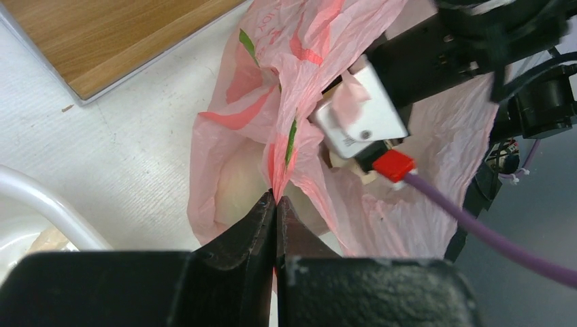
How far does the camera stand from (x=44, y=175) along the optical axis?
0.29 m

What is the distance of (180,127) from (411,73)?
0.817 ft

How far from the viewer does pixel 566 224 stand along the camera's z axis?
1.758 feet

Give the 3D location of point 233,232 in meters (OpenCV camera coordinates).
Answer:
(-0.017, 0.021, 0.093)

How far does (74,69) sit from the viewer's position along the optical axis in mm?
302

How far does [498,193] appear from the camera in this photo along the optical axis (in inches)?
19.28

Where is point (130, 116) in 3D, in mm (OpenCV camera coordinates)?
(-172, -56, 324)

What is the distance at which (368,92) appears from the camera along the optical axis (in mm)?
178

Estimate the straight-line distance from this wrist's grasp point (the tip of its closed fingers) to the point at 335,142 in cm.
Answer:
6.6

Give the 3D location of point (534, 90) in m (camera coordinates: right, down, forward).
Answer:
(0.334, -0.104, 0.392)

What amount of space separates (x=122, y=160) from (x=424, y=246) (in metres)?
0.30

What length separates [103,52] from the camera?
0.32m

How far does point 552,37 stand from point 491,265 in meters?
0.40

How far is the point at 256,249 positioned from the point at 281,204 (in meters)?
0.05

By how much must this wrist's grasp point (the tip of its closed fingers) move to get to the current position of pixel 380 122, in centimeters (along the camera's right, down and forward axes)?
(6.4, -4.5, 3.7)

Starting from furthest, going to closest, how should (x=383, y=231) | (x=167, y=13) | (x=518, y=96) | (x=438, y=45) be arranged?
(x=518, y=96) > (x=167, y=13) > (x=383, y=231) > (x=438, y=45)

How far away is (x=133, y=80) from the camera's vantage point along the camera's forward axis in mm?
331

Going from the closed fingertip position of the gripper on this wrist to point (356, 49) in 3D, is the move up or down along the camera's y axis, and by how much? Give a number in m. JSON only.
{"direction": "up", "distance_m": 0.077}

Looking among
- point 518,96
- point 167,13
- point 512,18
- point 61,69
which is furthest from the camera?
point 518,96

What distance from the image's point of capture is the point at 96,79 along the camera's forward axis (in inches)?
12.11

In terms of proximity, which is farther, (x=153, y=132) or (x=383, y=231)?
(x=153, y=132)

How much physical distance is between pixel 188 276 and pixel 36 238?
12.78 inches

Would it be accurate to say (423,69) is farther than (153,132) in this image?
No

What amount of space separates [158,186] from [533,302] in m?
0.60

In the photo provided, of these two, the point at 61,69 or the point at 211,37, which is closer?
the point at 61,69

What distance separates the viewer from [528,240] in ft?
1.62

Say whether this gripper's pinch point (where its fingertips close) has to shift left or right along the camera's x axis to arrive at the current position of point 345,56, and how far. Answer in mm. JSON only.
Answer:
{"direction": "right", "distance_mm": 35}
